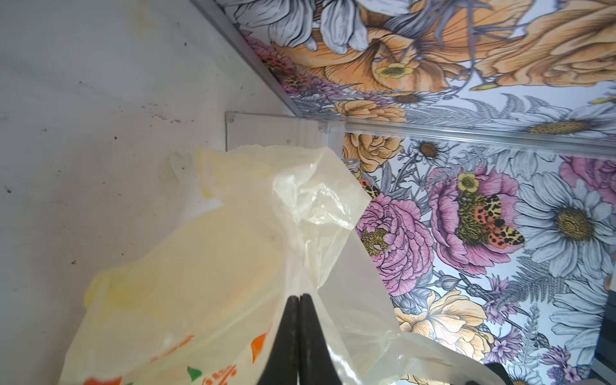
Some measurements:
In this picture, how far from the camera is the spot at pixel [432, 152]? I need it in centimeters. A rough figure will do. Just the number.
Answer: 72
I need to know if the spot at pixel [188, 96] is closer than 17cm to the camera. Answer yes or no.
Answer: No.
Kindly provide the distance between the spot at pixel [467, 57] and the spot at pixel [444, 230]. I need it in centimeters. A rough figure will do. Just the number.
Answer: 54
